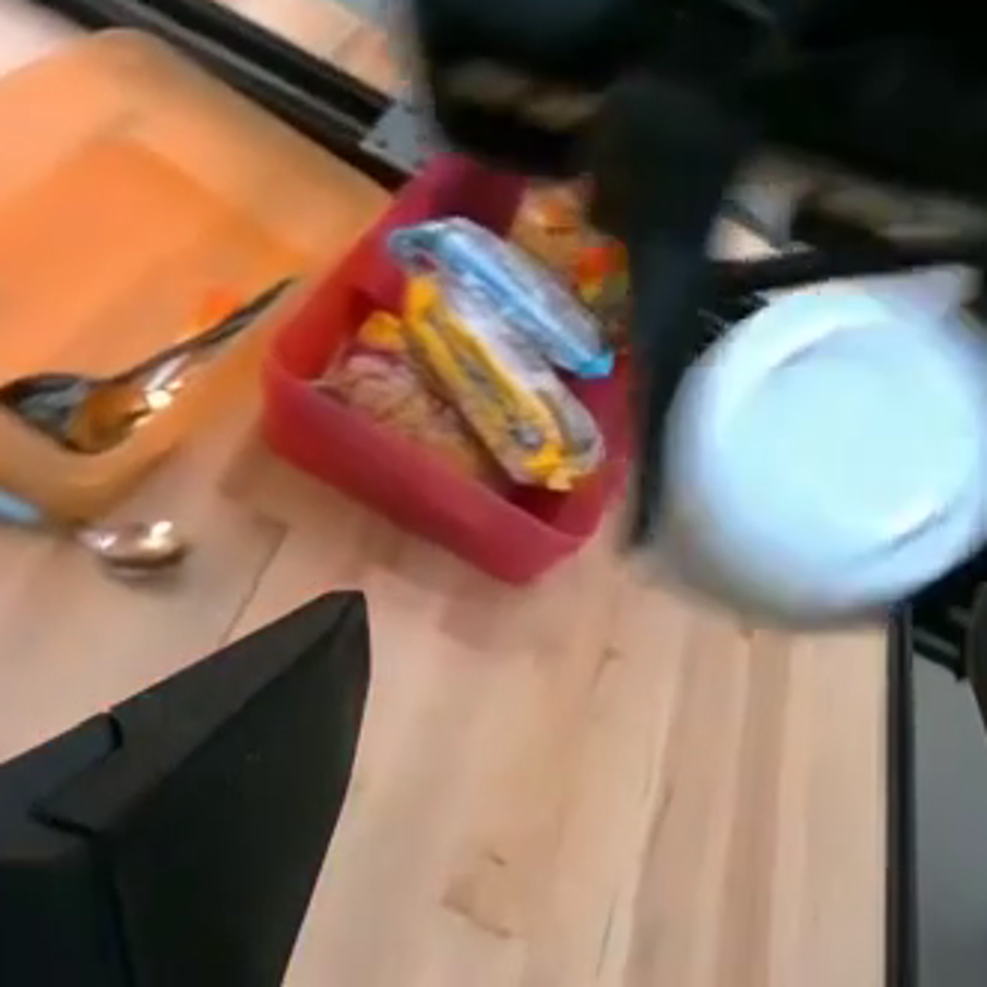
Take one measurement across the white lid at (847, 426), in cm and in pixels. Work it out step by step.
Real size ≈ 4.6 cm
Endpoints: (832, 619), (858, 292)
Size in the image = √((858 − 832)² + (619 − 292)²) = 328 px
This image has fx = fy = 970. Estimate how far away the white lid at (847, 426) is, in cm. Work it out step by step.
Depth = focal length × real size / size in the image = 970 × 4.6 / 328 = 13.6 cm
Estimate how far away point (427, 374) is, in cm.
50.8
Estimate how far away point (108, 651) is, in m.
0.413
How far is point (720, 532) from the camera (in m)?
0.136
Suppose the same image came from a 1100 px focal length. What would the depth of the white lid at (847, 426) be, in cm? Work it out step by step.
Depth = focal length × real size / size in the image = 1100 × 4.6 / 328 = 15.4 cm
